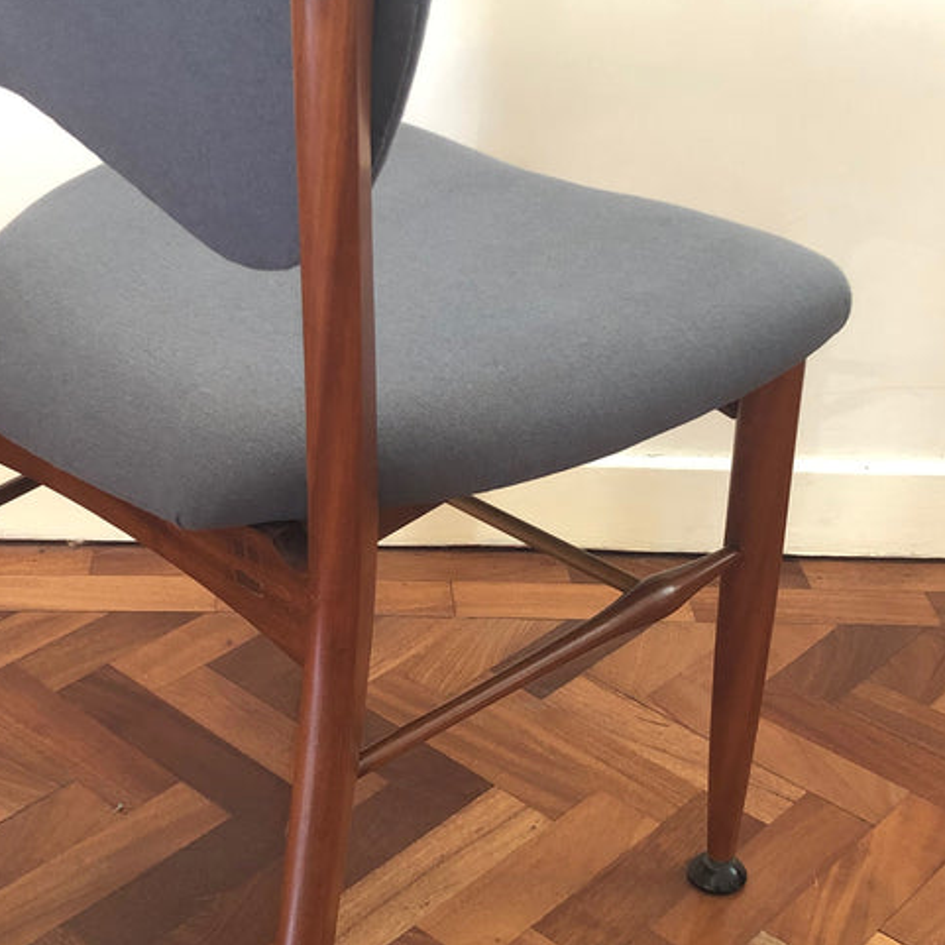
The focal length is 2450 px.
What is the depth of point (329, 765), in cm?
134.0
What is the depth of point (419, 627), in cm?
209.1
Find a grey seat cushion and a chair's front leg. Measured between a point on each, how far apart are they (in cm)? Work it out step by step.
Grey seat cushion: at (450, 336), depth ≈ 136.4 cm
Chair's front leg: at (747, 617), depth ≈ 161.7 cm
Offset in the image plane ≈ 27.2 cm
Depth offset = 161.7 - 136.4 = 25.3 cm
Total distance = sqrt(offset in the image plane^2 + depth offset^2) = sqrt(27.2^2 + 25.3^2) = 37.1 cm
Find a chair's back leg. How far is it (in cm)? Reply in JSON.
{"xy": [307, 912], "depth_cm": 136.0}
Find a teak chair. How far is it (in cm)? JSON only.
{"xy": [236, 166], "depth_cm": 119.6}
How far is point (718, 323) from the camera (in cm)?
141.0
